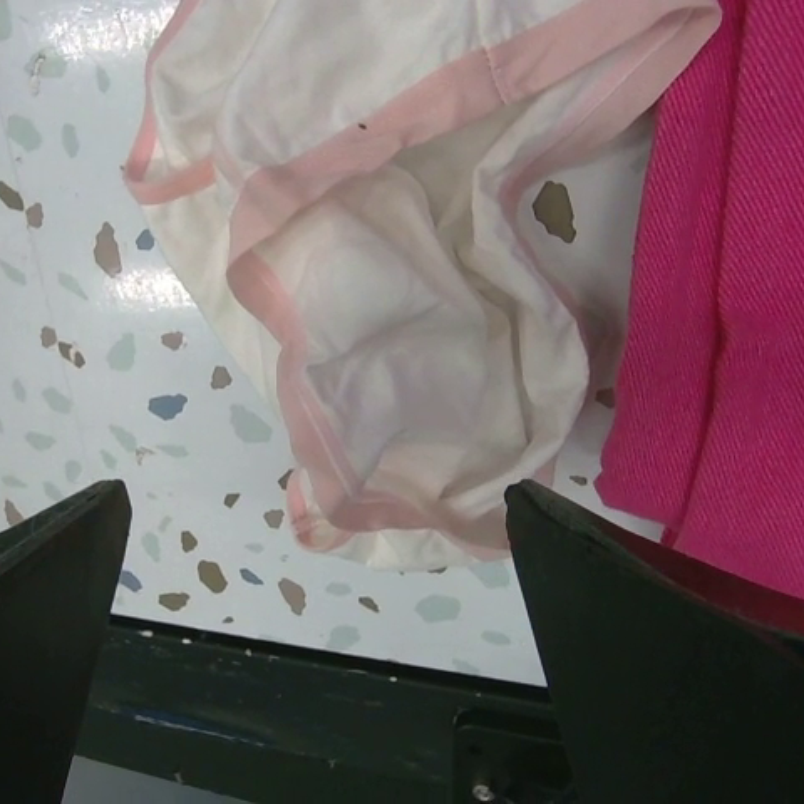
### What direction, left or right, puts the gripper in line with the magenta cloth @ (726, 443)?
Right, I think.

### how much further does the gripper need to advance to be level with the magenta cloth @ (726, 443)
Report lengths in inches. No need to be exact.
Approximately 1 in.

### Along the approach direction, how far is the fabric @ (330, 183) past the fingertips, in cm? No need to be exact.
Still 7 cm.

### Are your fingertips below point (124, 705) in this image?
Nope.

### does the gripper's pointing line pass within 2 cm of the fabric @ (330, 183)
nope

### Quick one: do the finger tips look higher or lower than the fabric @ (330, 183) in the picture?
In the picture, the finger tips appear lower than the fabric @ (330, 183).

